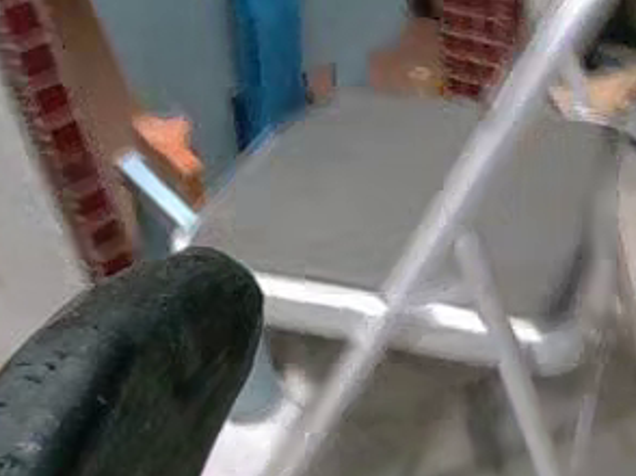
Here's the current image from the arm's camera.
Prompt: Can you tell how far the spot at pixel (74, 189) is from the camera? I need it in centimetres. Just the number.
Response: 114.1

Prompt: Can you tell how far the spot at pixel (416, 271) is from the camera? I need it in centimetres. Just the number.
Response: 64.1

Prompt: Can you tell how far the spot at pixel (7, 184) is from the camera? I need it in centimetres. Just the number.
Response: 109.8

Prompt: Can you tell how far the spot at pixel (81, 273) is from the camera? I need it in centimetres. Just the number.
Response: 119.7

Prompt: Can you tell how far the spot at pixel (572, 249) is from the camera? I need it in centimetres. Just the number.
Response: 73.9

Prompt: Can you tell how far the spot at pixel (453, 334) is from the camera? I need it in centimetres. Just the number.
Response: 68.9

